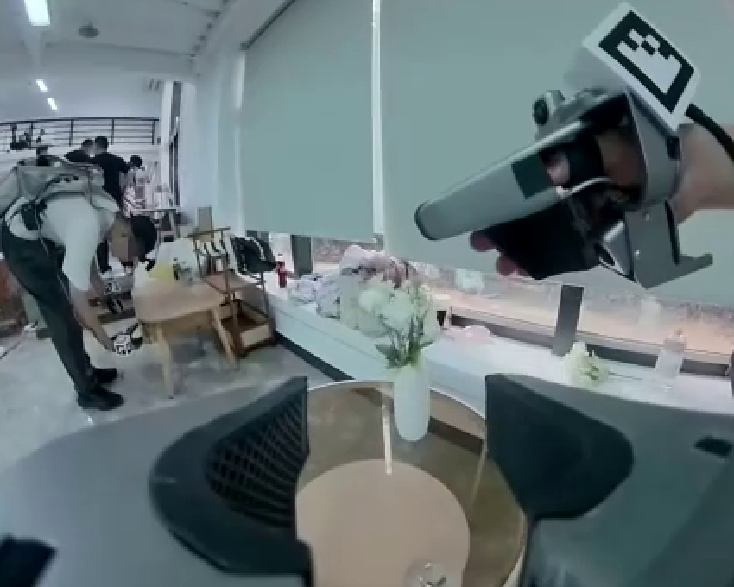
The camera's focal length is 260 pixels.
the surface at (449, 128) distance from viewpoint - 85cm
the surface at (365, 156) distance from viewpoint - 117cm
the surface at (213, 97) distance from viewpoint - 202cm
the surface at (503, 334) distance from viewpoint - 101cm
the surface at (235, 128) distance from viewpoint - 210cm
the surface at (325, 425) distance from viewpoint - 72cm
